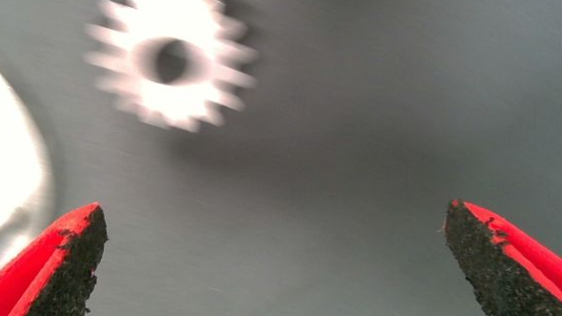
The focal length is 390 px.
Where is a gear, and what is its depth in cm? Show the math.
Position in the image: (171, 13)
Edges: (87, 29), (253, 84)
Size in pixels = sqrt((253 - 87)^2 + (84 - 29)^2) = 175 px
Actual size: about 5.8 cm
Distance from the camera = focal length * actual size / size in pixels = 390 * 5.8 / 175 = 12.9 cm
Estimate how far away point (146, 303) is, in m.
0.19
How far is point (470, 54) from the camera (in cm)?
13.0
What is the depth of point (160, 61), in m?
0.13
